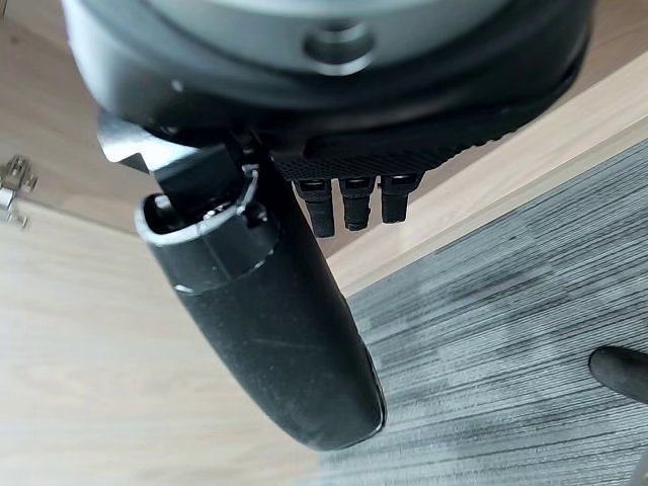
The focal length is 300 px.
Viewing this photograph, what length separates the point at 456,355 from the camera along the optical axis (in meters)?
0.639

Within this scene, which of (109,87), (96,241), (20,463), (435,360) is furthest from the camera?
(435,360)

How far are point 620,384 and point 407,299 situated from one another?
0.395 meters

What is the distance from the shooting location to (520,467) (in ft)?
1.685

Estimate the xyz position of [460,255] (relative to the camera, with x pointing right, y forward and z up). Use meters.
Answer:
(0.311, 0.690, -0.006)

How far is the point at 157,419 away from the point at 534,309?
0.669 metres

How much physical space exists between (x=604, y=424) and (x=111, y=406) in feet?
2.402

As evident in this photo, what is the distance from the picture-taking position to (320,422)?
0.087 meters

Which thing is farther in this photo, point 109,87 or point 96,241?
point 96,241

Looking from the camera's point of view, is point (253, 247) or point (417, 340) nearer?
point (253, 247)

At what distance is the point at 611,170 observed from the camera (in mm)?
535

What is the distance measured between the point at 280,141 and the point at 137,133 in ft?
0.089

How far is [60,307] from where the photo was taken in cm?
42.1

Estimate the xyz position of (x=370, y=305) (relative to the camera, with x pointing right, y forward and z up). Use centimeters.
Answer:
(13.0, 83.6, -14.4)

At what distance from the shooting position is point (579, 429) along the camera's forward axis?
0.475 meters

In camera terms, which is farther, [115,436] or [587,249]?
[587,249]

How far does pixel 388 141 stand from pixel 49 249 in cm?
53.9

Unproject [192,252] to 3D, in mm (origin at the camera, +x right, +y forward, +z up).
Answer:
(-25, 59, 0)

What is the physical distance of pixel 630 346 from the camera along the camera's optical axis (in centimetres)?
46.3

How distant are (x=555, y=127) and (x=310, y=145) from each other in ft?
2.211

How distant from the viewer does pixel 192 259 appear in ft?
0.197

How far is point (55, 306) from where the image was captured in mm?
418

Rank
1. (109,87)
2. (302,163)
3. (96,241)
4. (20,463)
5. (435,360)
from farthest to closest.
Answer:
1. (435,360)
2. (96,241)
3. (20,463)
4. (302,163)
5. (109,87)
